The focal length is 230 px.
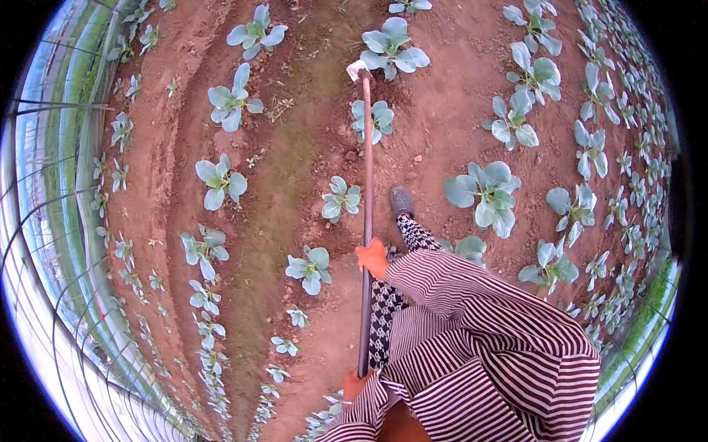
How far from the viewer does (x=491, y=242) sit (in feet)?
3.446

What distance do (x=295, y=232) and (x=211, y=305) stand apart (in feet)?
2.824

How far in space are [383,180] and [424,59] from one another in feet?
2.090

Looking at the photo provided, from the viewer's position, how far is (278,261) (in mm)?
1291

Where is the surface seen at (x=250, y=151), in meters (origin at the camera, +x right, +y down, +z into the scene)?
(-0.492, -0.319, 1.130)

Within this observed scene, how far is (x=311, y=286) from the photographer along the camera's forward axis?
3.636ft

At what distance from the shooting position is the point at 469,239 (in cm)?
89.6

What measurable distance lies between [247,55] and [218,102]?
30.6cm

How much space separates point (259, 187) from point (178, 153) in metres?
0.668

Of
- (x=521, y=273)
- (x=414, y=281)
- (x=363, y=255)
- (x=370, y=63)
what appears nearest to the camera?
(x=414, y=281)

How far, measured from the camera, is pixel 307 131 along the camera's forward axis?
111.4cm

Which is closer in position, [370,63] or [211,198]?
[370,63]

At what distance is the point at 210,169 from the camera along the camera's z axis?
1043mm

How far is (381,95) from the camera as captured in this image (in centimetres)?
93.4

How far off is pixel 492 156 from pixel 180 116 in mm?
1846

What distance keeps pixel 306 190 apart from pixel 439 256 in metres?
0.878

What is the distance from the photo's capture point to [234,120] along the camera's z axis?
3.007 feet

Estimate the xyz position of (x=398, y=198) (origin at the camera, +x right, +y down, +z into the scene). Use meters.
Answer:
(0.281, -0.060, 1.080)

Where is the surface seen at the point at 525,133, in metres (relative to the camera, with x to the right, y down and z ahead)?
(0.859, -0.360, 0.744)

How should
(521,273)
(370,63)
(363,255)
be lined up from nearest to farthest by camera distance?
(363,255) → (370,63) → (521,273)

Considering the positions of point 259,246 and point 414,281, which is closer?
point 414,281

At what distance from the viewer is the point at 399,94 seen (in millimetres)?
946

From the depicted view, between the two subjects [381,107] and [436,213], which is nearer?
[381,107]
